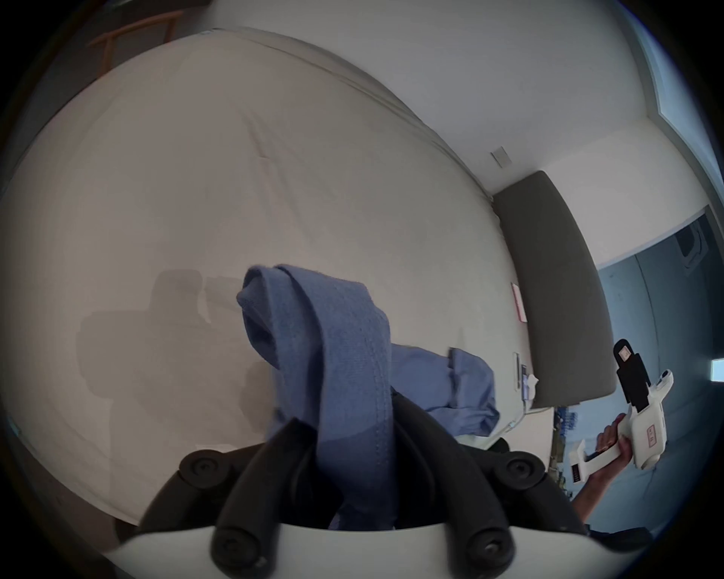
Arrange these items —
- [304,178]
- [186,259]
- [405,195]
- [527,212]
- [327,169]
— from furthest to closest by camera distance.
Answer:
[527,212] → [405,195] → [327,169] → [304,178] → [186,259]

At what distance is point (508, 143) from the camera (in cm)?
95.6

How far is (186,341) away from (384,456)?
195 millimetres

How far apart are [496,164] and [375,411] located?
1.682 m

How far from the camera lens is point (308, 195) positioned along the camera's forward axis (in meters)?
0.294

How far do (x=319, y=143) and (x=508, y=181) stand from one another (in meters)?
1.567

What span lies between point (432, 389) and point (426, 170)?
657 mm

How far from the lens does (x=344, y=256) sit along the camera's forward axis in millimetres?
302

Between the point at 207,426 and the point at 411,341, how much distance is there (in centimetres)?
29.9

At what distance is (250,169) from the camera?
0.244m

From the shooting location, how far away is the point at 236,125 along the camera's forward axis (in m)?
0.244

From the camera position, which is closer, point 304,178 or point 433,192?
point 304,178

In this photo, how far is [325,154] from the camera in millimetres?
348

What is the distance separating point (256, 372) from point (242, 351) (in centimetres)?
2.5

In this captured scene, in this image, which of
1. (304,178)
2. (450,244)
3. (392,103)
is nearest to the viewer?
(304,178)

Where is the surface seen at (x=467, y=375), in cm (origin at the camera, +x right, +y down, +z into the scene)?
(21.0, 16.9, 37.5)

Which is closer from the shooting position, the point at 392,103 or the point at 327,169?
the point at 327,169

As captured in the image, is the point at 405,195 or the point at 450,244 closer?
the point at 405,195

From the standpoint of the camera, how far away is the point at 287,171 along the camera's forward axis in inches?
11.11

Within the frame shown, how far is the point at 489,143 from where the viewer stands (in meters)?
0.999

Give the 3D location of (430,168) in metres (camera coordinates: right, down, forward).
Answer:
(0.244, -0.439, 0.668)

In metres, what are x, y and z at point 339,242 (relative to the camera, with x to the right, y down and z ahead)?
(-0.033, -0.069, 0.303)

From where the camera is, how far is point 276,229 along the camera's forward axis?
247 millimetres
